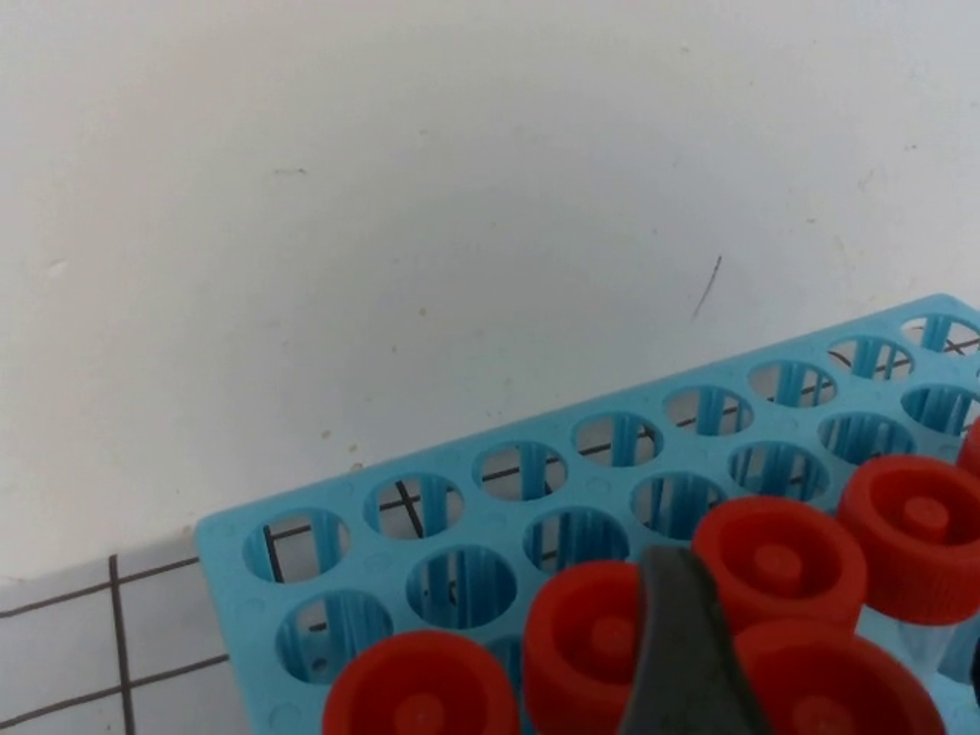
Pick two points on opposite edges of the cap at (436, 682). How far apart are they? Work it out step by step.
Physical span ≈ 2.6 cm
Opposite edges: (334, 682), (509, 682)
Span in the image = 509 − 334 = 175 px
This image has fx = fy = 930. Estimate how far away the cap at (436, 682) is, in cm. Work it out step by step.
Depth = focal length × physical span / span in the image = 930 × 2.6 / 175 = 13.8 cm
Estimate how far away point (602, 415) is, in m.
0.286
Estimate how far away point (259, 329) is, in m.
0.296
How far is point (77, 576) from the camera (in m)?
0.329
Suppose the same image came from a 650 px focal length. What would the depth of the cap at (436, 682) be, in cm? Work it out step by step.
Depth = focal length × physical span / span in the image = 650 × 2.6 / 175 = 9.7 cm
